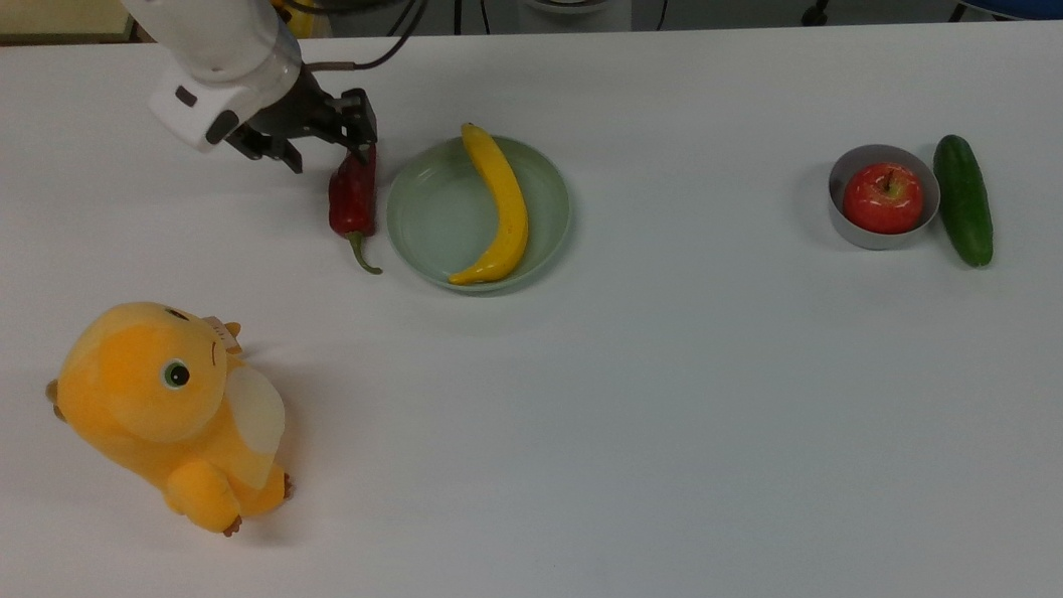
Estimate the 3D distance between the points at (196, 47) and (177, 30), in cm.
2.1
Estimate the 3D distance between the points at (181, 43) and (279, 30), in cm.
8.2
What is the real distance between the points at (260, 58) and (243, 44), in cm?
2.3
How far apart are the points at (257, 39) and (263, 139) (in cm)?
20.7
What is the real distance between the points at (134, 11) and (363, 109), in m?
0.23
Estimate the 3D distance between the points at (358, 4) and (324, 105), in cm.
17.4
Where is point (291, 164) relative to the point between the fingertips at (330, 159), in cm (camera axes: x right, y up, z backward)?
-3.3, -1.0, 2.1
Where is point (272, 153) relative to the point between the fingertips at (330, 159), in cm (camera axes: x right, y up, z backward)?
-4.0, -0.5, 5.1
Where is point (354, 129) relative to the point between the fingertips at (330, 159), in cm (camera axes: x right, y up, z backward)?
4.1, 1.9, 4.9
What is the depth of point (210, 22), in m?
0.65
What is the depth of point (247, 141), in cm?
86.7
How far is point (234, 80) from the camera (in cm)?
71.1
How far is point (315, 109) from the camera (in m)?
0.81
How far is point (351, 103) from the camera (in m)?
0.84
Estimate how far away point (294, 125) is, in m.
0.80
